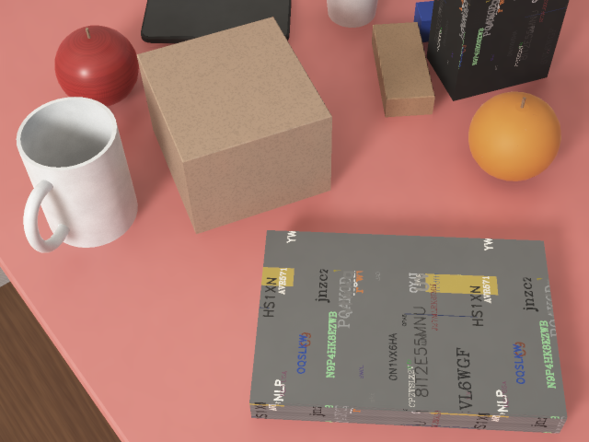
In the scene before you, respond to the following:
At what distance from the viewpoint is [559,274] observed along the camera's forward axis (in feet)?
2.259

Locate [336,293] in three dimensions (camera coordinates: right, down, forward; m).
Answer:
(0.031, 0.054, 0.653)

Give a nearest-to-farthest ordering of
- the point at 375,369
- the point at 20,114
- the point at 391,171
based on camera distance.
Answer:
the point at 375,369
the point at 391,171
the point at 20,114

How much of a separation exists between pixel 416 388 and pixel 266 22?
33.1 cm

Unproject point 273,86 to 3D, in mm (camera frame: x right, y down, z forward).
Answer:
(-16, -107, 692)

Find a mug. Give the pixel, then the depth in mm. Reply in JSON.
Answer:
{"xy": [80, 191], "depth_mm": 658}

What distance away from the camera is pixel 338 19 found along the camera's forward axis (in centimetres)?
86.6

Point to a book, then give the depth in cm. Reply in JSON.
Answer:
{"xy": [407, 332], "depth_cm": 63.2}

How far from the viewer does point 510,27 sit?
75.1 cm

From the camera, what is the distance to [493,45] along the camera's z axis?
763 millimetres

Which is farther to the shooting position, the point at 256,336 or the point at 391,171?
the point at 391,171

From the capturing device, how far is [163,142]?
737 mm

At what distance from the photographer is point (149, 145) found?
0.780 m

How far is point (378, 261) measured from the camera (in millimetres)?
670

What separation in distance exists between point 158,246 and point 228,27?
10.32 inches

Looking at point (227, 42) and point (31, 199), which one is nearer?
point (31, 199)

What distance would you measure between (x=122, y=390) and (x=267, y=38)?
1.008 feet

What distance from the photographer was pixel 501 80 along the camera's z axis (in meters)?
0.803

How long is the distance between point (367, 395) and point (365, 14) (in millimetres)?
412
